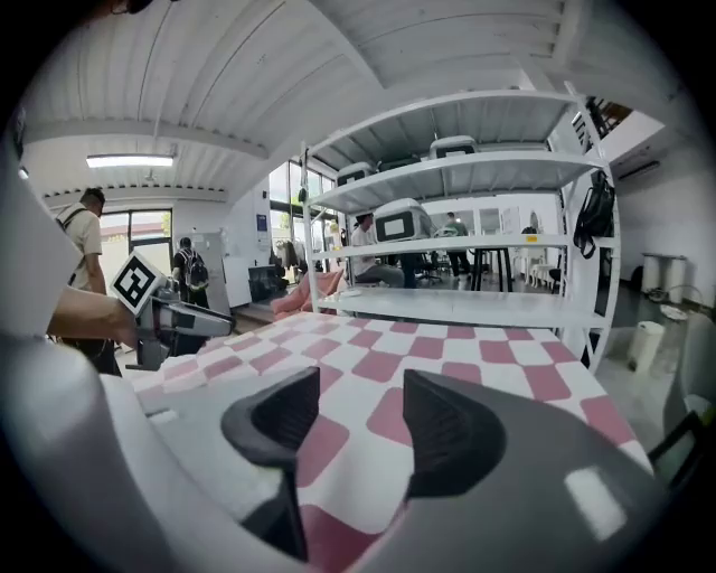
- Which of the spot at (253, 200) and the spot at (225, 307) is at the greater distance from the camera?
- The spot at (253, 200).
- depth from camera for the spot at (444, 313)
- 2.8 feet.
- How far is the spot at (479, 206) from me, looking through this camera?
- 17.1 feet.
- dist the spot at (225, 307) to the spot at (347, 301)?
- 10.8 feet.
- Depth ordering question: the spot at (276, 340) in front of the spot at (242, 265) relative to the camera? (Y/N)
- Y.
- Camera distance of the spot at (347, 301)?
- 4.1 feet.
